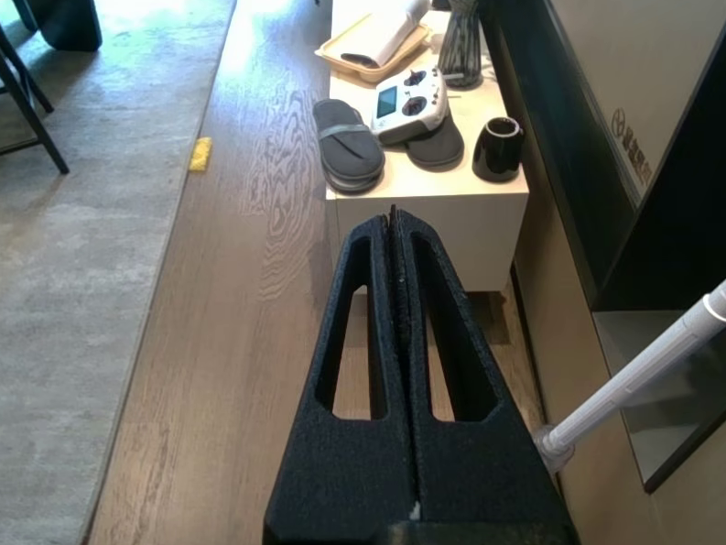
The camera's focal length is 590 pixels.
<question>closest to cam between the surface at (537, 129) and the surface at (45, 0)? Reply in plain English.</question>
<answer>The surface at (537, 129) sits closer.</answer>
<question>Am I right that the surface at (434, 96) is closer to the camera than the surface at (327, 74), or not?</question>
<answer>Yes.</answer>
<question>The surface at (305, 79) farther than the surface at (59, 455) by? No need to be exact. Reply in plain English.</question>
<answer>Roughly 0.9 m.</answer>
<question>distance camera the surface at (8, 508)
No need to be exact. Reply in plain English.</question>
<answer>It's 1.1 m away.</answer>
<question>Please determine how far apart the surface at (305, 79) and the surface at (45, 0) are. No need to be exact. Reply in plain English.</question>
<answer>It comes to 1.0 m.</answer>
